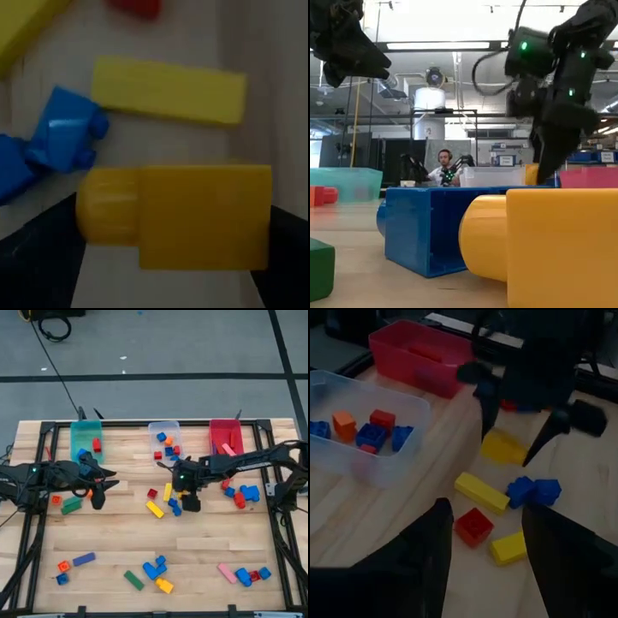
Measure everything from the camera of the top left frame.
Can I get the width of the longer yellow bar near (169,90)? -> 26 mm
depth of the longer yellow bar near (169,90) -> 133 mm
Measure longest side of the longer yellow bar near (169,90). -> 73 mm
